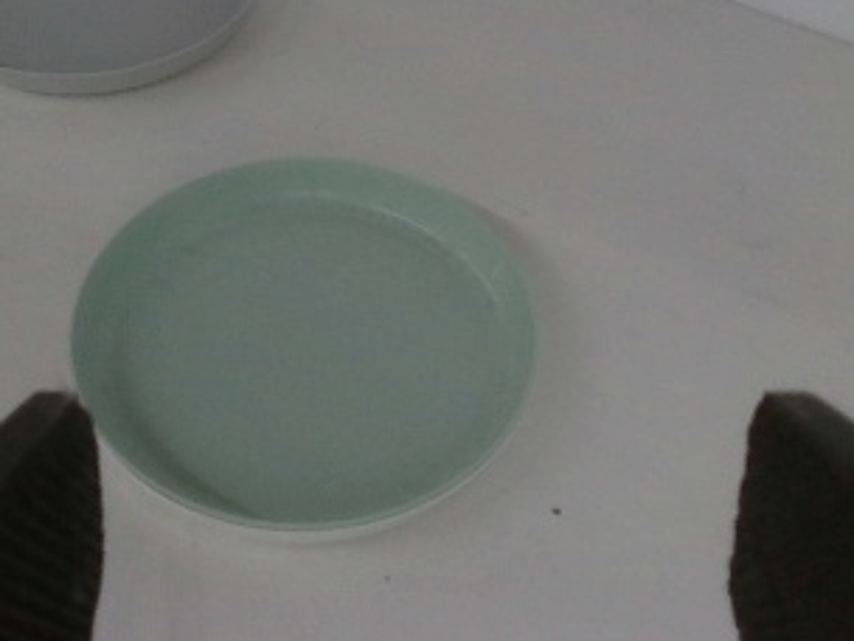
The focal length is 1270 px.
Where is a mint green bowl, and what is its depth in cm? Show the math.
Position in the image: (307, 324)
Edges: (74, 348), (532, 348)
Apparent span = 532 - 74 = 458 px
True span: about 18.3 cm
Distance = focal length * true span / apparent span = 1270 * 18.3 / 458 = 50.7 cm
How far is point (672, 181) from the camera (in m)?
0.598
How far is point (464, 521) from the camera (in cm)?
46.5
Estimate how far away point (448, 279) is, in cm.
54.8
